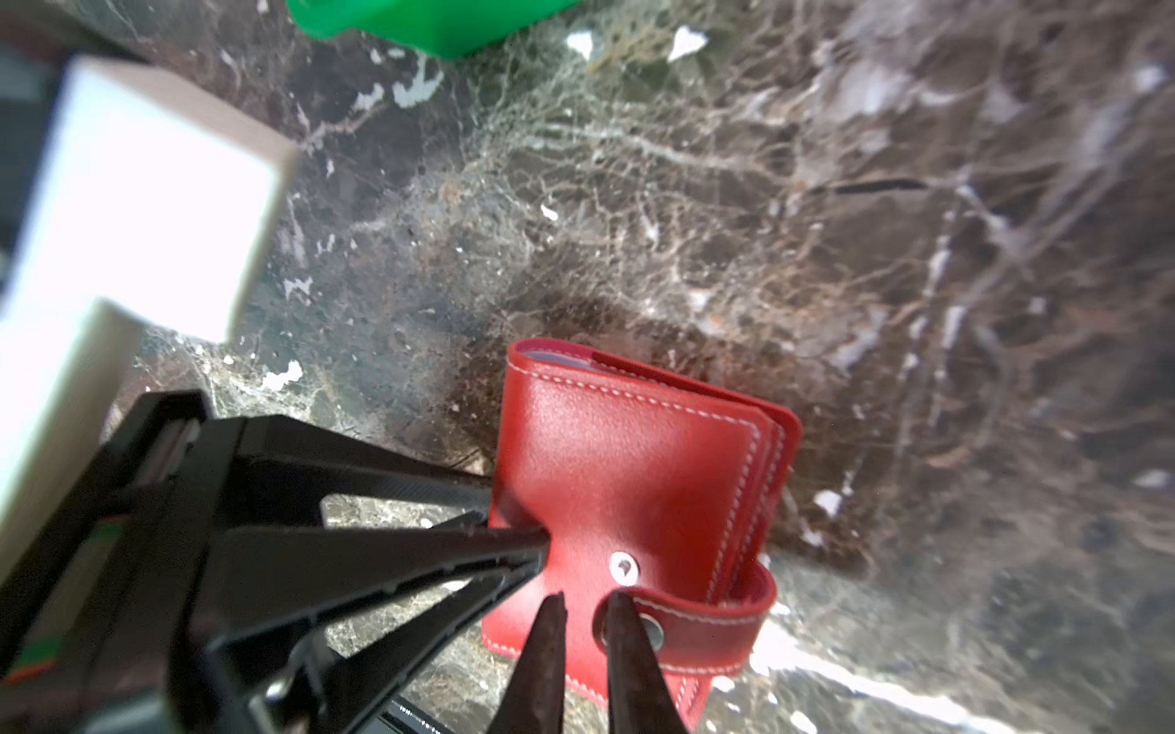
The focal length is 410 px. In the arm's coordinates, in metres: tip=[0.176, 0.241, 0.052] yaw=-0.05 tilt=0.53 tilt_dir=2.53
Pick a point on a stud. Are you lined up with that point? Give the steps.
Stud: pixel (622, 566)
Where the gripper would land: (616, 558)
Error right in the image ≈ 0.002 m
Error up in the image ≈ -0.003 m
Image right, in the arm's axes = (cos(yaw), sin(yaw)) = (cos(-0.05), sin(-0.05)) = (0.999, -0.050)
Image up, in the arm's axes = (-sin(yaw), cos(yaw)) = (0.050, 0.999)
Move = error right × image right + error up × image up = 0.002 × (0.999, -0.050) + (-0.003) × (0.050, 0.999) = (0.002, -0.003) m
Goal = tip + move = (0.176, 0.241) + (0.002, -0.003) = (0.178, 0.238) m
Distance to move = √(0.002² + (-0.003)²) = 0.004 m
Lined up (within 0.02 m)? 0.004 < 0.02, so yes
